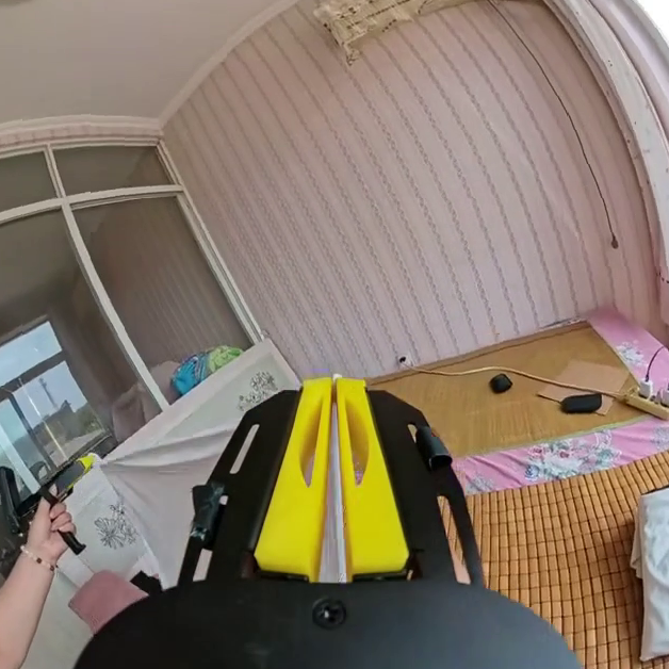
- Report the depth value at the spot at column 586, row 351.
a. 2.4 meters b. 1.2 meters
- b
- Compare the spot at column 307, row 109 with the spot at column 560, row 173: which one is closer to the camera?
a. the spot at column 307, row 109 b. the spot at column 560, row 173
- b
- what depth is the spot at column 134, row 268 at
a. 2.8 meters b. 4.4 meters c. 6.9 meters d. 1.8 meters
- d
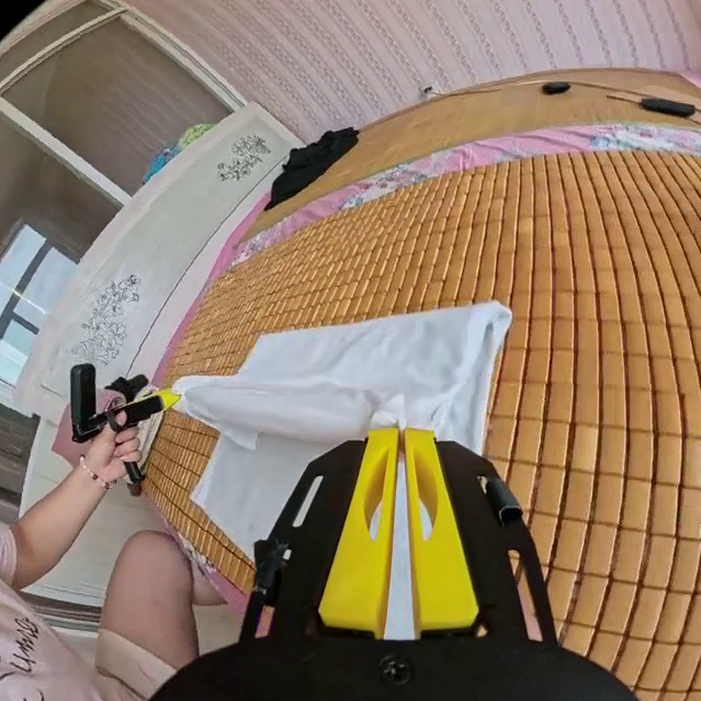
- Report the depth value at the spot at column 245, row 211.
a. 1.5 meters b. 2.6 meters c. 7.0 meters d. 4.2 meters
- a
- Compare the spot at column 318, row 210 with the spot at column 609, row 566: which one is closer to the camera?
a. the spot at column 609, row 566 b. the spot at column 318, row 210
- a
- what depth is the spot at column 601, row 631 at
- 0.1 meters
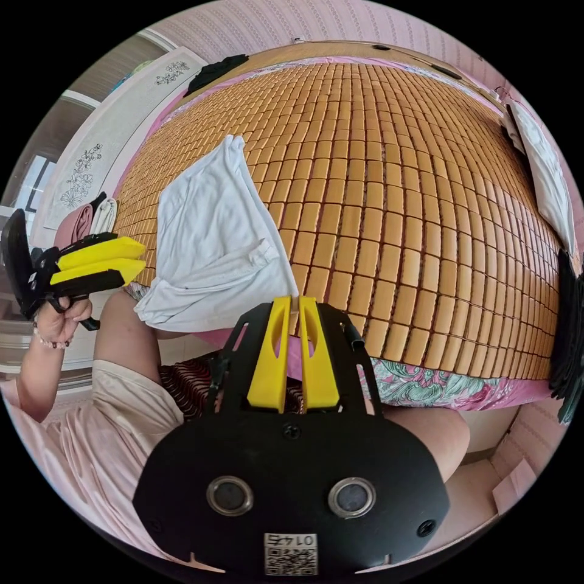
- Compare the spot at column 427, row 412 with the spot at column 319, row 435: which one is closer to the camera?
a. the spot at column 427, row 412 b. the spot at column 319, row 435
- b
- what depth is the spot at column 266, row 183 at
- 0.2 meters
